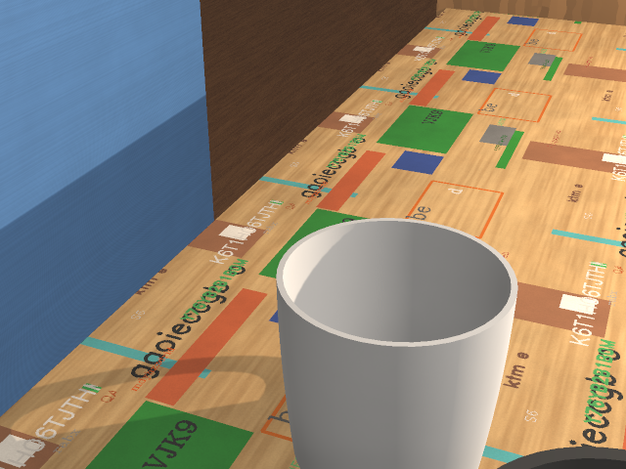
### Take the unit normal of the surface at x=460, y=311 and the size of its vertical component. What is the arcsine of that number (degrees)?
3

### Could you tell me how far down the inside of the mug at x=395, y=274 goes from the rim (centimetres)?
8.0

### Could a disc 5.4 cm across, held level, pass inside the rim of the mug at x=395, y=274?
Yep

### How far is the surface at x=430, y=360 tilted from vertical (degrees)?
1

